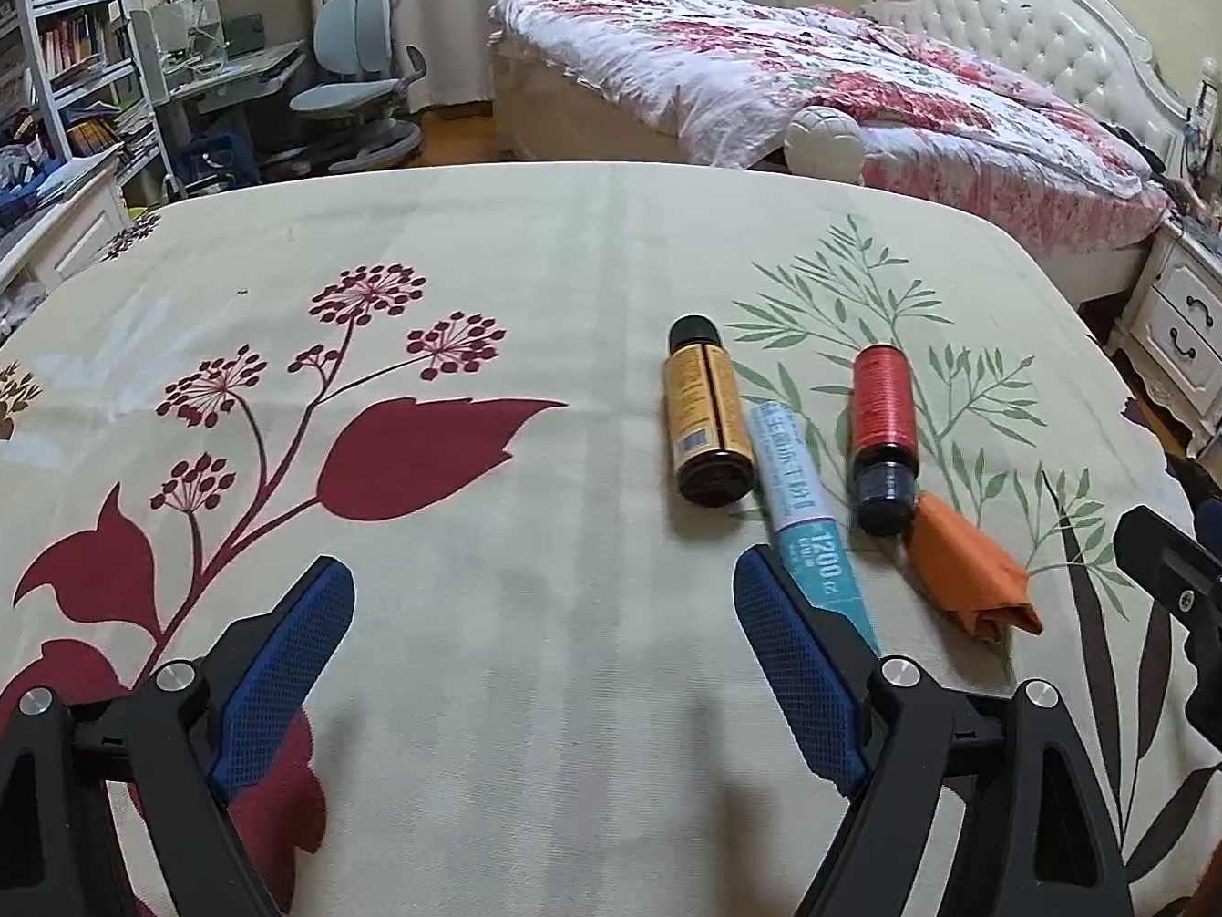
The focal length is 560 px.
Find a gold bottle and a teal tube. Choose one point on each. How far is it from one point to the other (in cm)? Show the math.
Gold bottle: at (703, 425), depth ≈ 15.6 cm
Teal tube: at (803, 511), depth ≈ 14.6 cm
Gap in the image plane ≈ 3.8 cm
Depth gap = 15.6 − 14.6 = 1.0 cm
Distance = √(gap in the image plane² + depth gap²) = √(3.8² + 1.0²) = 3.9 cm
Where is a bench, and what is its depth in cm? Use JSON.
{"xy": [534, 309], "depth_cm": 23.8}
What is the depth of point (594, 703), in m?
0.123
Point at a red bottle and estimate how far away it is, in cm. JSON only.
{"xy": [881, 427], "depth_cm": 15.2}
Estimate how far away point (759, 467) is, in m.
0.163
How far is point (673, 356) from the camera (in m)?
0.186
